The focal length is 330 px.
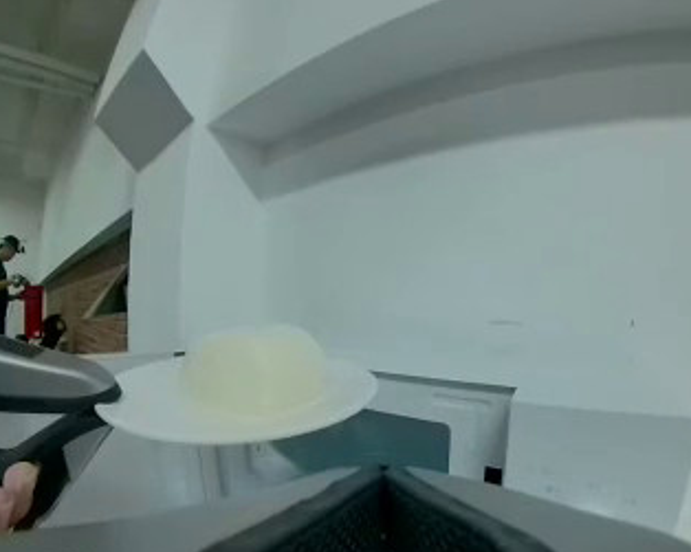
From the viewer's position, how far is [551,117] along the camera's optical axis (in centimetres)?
41.6

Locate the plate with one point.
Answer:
[150,401]

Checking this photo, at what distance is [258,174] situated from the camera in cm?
83.9

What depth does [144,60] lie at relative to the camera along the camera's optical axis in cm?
64.6

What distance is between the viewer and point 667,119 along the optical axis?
309 mm

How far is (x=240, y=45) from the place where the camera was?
0.680m

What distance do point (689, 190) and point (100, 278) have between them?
97.04 inches

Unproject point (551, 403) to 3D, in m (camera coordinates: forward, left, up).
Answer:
(0.135, -0.099, -0.062)

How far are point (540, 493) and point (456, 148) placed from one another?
507mm

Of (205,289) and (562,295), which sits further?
(205,289)

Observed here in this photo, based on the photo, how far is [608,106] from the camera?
362mm

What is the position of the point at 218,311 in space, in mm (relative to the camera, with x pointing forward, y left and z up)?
(744, 288, -77)

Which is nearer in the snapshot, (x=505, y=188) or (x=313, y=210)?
(x=505, y=188)

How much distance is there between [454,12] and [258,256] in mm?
653

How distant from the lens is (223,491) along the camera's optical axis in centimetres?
34.9

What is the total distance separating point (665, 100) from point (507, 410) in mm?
497

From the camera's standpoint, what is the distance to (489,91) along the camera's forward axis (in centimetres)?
47.9

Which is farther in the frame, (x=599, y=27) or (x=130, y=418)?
(x=599, y=27)
